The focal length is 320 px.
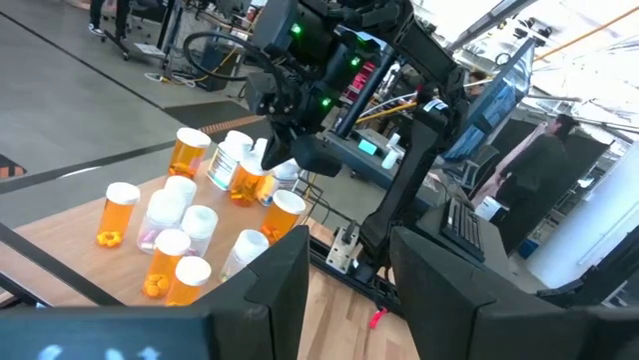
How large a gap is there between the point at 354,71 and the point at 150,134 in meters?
2.63

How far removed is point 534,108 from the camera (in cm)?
470.1

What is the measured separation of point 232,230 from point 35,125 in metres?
2.37

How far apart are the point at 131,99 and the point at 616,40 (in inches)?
222.10

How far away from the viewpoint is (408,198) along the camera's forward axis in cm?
61.3

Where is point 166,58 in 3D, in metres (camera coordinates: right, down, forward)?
(-1.886, -1.503, 3.883)

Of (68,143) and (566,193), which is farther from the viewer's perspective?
(566,193)

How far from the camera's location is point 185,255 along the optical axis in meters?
0.28

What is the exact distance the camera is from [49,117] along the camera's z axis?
2.15 meters

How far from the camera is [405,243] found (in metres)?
0.09

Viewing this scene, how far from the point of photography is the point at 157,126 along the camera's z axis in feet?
9.03

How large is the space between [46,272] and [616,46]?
5.68 metres

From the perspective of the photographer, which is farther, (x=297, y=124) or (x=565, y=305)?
(x=565, y=305)

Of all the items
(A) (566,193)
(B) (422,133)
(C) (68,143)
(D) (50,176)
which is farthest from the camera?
(A) (566,193)

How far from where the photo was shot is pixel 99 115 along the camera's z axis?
247.2 centimetres

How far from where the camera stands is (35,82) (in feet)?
7.99

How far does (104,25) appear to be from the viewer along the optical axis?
12.728ft

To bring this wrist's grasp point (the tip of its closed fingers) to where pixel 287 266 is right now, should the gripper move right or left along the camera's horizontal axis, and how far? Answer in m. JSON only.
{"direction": "left", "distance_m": 0.018}

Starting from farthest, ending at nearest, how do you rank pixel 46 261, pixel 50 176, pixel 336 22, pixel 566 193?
pixel 566 193 > pixel 50 176 > pixel 336 22 > pixel 46 261

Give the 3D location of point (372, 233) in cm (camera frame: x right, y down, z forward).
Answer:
(10.3, 10.2, 65.8)

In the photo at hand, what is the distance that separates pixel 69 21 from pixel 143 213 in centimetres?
493.0

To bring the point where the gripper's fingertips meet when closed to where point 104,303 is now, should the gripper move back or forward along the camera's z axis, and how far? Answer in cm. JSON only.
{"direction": "forward", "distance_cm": 15.2}

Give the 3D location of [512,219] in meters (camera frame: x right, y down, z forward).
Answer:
(2.070, 0.396, 3.495)

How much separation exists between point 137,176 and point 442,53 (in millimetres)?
2114

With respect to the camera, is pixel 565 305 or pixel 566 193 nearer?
pixel 565 305

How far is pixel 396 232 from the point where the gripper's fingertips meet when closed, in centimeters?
1.6

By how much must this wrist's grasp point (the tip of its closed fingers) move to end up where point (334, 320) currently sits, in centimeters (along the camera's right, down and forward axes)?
(1.3, 22.8, 47.2)
